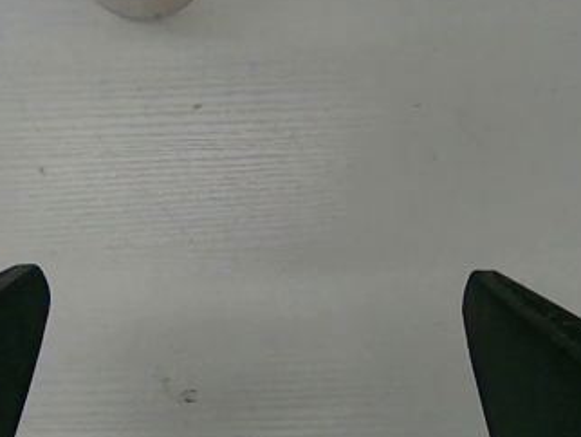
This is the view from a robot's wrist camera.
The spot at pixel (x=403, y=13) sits 13 in from the camera.
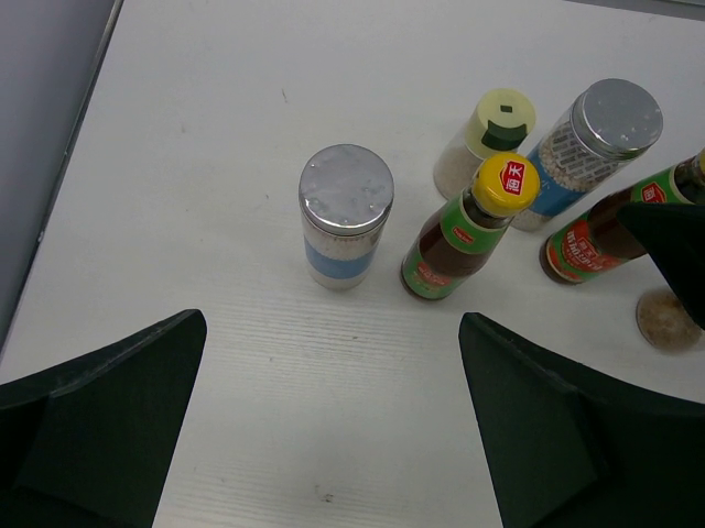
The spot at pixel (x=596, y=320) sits 15 in from the camera.
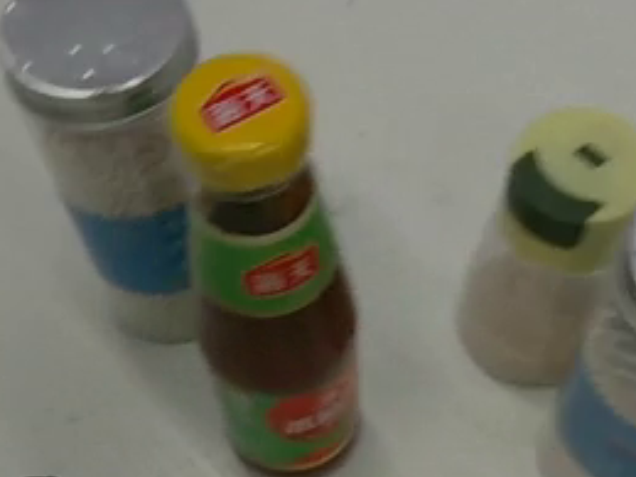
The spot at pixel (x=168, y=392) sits 15 in from the camera.
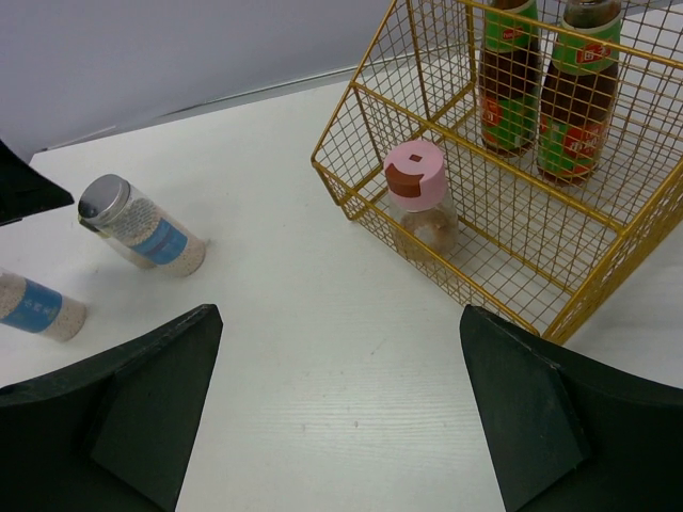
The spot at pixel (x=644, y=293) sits 14 in from the camera.
